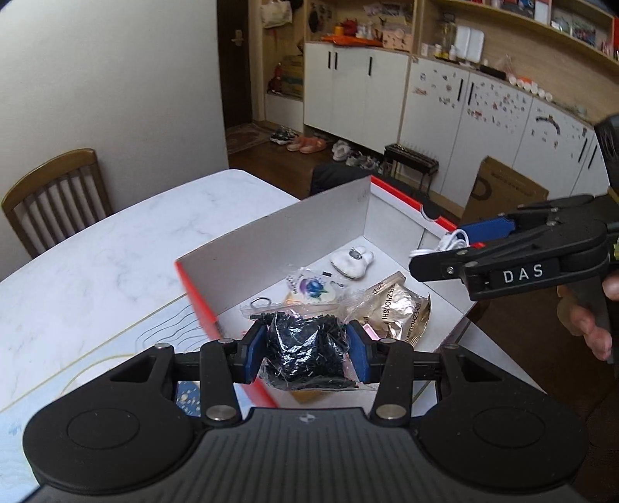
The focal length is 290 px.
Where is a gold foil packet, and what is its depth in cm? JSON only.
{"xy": [402, 313], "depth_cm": 30.4}
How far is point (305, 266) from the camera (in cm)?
40.3
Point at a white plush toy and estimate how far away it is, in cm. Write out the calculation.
Pixel: (354, 261)
Edge pixels: (336, 250), (367, 269)
Span in the image = sqrt((367 - 336)^2 + (269 - 250)^2) = 36 px
Real span ≈ 4.8 cm
Depth = focal length * real span / span in the image = 290 * 4.8 / 36 = 38.7 cm
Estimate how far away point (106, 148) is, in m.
0.874
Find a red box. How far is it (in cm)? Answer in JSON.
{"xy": [195, 294], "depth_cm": 23.0}
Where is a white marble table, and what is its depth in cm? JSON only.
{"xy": [97, 263], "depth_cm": 39.7}
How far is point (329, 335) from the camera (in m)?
0.132
